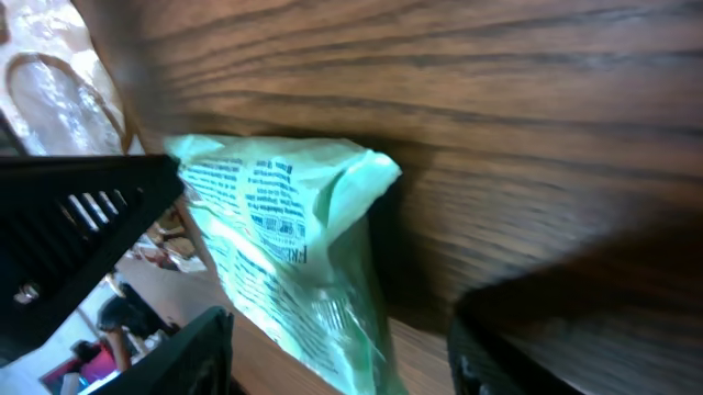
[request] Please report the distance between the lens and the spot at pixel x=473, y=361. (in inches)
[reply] The distance between the lens and the spot at pixel x=473, y=361 is 3.1 in.
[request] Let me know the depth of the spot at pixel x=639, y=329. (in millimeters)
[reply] From the viewpoint of this photo, the spot at pixel x=639, y=329 is 64 mm away.
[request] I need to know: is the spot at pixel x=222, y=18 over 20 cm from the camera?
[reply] nope
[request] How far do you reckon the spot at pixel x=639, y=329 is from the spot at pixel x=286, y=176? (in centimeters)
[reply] The spot at pixel x=639, y=329 and the spot at pixel x=286, y=176 are 7.4 cm apart.
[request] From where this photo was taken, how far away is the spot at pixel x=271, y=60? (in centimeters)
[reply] The distance from the camera to the spot at pixel x=271, y=60 is 9.9 cm.
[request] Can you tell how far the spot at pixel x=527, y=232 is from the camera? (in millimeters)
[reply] The spot at pixel x=527, y=232 appears at a camera distance of 71 mm.
